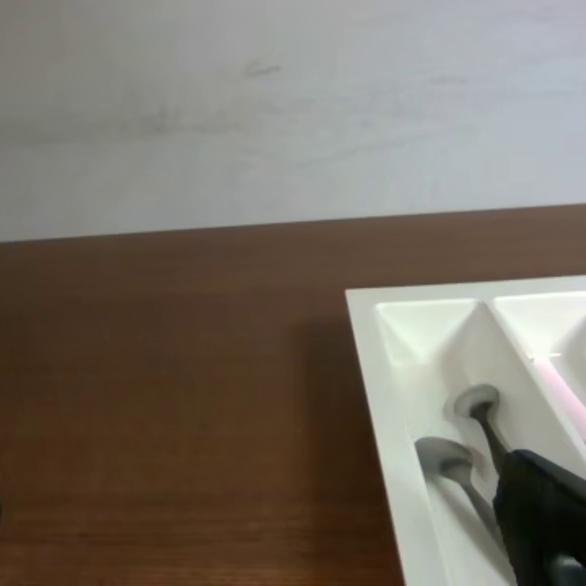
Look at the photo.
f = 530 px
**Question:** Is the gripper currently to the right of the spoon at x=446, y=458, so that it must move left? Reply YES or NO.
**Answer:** NO

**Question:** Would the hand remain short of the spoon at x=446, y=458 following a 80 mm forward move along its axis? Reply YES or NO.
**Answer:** YES

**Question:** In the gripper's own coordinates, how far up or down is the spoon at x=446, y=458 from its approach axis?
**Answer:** down 136 mm

